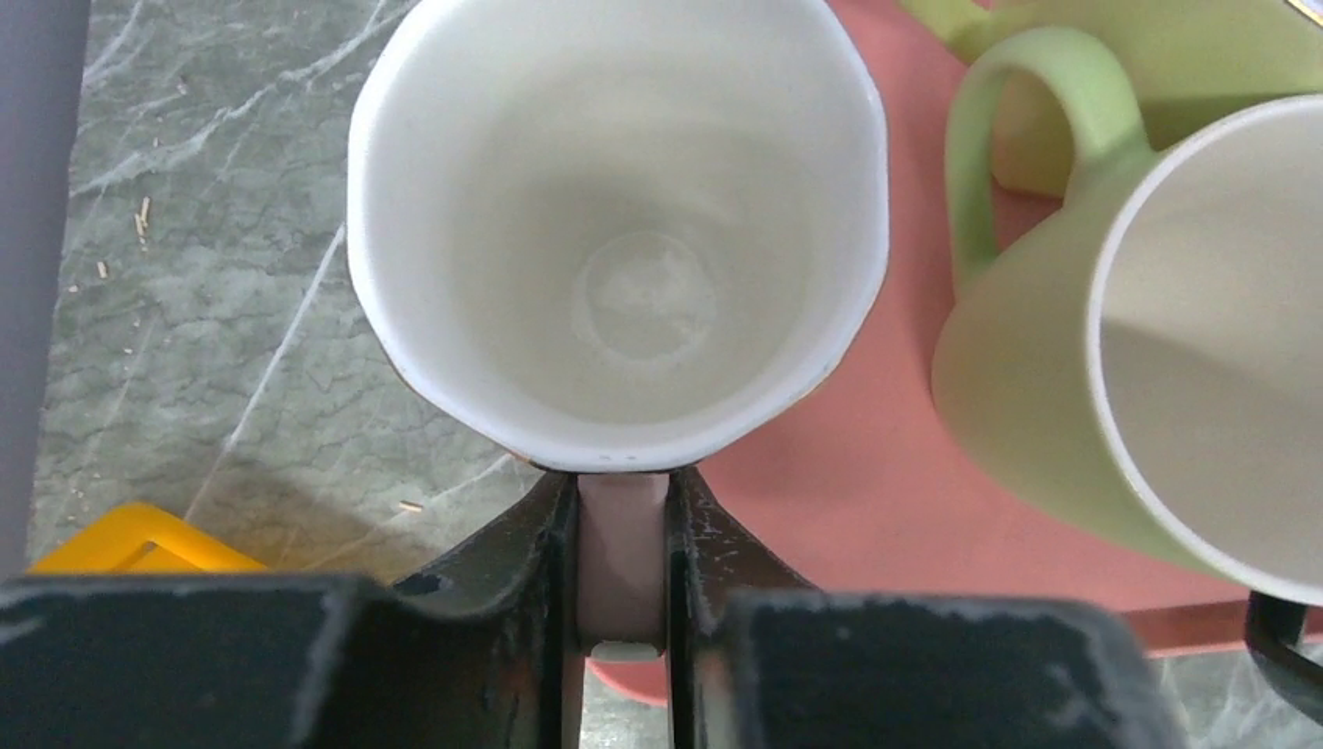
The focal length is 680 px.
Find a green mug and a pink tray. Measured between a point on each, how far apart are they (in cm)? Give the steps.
Green mug: at (1127, 359), depth ≈ 19.2 cm
Pink tray: at (852, 484), depth ≈ 20.7 cm
Offset across the image ≈ 8.4 cm
Depth offset = 20.7 - 19.2 = 1.5 cm
Straight-line distance = √(offset across the image² + depth offset²) = √(8.4² + 1.5²) = 8.5 cm
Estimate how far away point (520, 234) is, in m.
0.145
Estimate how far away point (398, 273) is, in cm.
10.7
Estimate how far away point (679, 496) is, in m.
0.109
